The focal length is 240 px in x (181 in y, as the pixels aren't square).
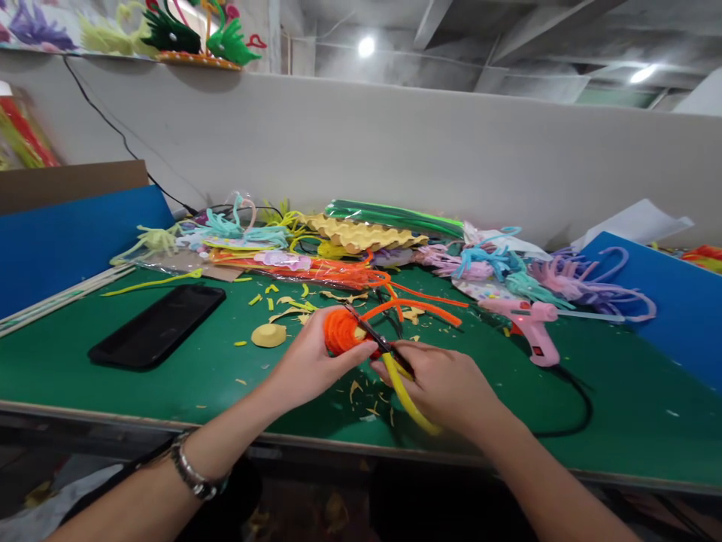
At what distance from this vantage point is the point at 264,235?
46.7 cm

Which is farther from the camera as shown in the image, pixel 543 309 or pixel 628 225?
pixel 628 225

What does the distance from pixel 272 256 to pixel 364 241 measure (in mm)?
180

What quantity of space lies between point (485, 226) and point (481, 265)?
0.254 metres

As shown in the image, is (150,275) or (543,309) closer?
(543,309)

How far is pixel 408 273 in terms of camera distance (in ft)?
1.736

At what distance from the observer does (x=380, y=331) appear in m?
0.372

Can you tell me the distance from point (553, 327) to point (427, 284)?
224mm

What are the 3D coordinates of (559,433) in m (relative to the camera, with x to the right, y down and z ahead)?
(0.211, 0.232, 0.284)

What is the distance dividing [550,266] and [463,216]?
262mm

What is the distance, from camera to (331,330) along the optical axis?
21.9cm

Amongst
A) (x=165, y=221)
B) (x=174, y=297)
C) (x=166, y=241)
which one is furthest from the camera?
(x=165, y=221)

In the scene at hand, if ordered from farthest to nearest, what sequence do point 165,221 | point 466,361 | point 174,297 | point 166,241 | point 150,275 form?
point 165,221 → point 166,241 → point 150,275 → point 174,297 → point 466,361

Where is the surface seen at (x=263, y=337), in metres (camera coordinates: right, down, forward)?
(-0.124, 0.112, 0.291)

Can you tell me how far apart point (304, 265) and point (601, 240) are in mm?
620

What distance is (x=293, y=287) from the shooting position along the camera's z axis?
0.416 metres

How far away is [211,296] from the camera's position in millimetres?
346

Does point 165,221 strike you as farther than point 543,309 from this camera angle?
Yes

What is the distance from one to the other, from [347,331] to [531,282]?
1.370 feet

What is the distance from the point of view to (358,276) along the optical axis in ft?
1.308

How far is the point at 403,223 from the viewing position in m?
0.548

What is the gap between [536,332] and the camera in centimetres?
34.8

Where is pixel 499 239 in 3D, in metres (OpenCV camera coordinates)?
(0.288, -0.086, 0.537)
